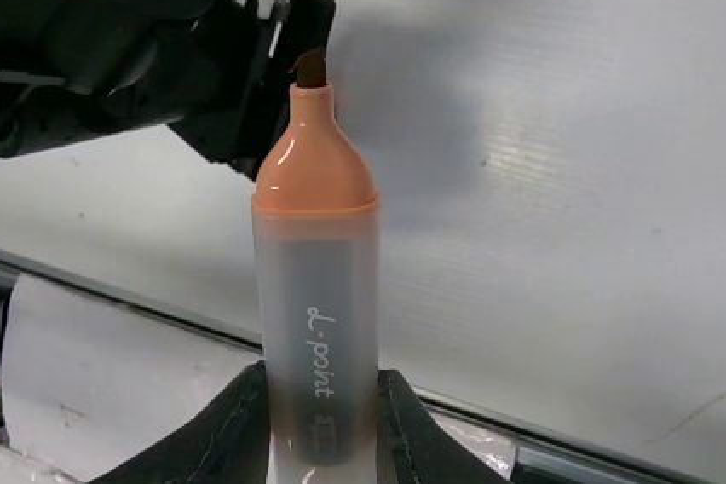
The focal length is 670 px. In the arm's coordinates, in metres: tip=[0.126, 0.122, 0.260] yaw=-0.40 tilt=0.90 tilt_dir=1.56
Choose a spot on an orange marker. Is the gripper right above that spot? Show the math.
Orange marker: pixel (316, 287)
Going straight down, the gripper lands at: (322, 384)
Gap right in the picture ≈ 0.011 m
Gap up in the picture ≈ 0.023 m
Picture right, in the arm's axes = (cos(yaw), sin(yaw)) = (cos(-0.40), sin(-0.40)) = (0.921, -0.389)
Picture up, in the arm's axes = (-sin(yaw), cos(yaw)) = (0.389, 0.921)
Move = gap right * picture right + gap up * picture up = 0.011 * (0.921, -0.389) + 0.023 * (0.389, 0.921) = (0.019, 0.017) m
Target = tip + move = (0.126, 0.122) + (0.019, 0.017) = (0.145, 0.139) m
Length of the move = sqrt(0.019^2 + 0.017^2) = 0.025 m
Lined up (within 0.02 m)? 0.025 >= 0.02, so no
